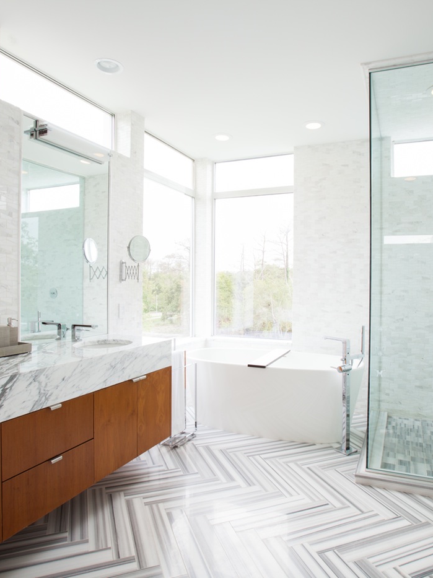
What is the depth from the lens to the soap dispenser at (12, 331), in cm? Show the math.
Edges: (11, 317), (15, 345)
Physical size across the view ~ 16.3 cm
Size in the image = sqrt((15 - 11)**2 + (345 - 317)**2) = 28 px
Focal length ~ 420 px
Depth = focal length * physical size / size in the image = 420 * 16.3 / 28 = 244.5 cm
